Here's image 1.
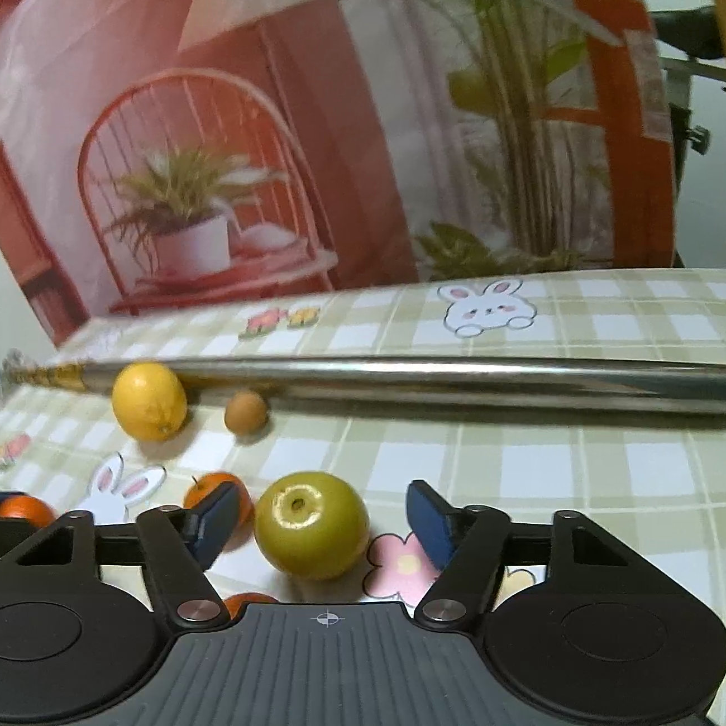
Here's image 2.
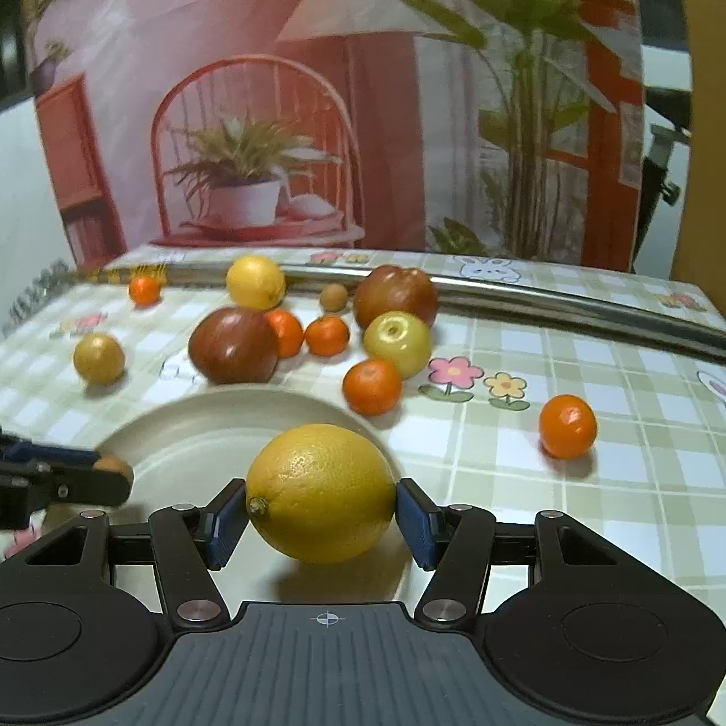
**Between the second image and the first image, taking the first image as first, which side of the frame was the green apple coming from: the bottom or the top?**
The bottom.

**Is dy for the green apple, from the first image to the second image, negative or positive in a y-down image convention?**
Negative.

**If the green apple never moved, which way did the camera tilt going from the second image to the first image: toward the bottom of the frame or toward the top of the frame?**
Toward the top of the frame.

